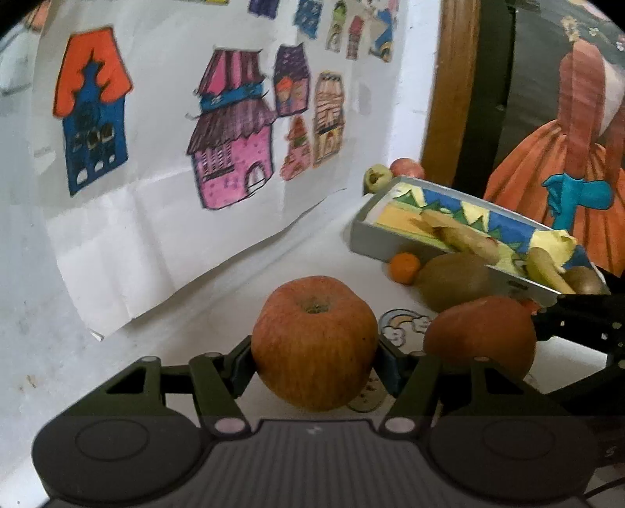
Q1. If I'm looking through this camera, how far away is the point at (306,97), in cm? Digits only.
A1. 22.2

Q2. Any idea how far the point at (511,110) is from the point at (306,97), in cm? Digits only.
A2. 64.2

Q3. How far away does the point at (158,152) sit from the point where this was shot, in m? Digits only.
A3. 0.131

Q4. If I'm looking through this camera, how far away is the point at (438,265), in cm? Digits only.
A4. 23.0

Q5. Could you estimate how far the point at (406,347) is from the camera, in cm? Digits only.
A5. 20.1

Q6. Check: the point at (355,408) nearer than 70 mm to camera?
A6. no

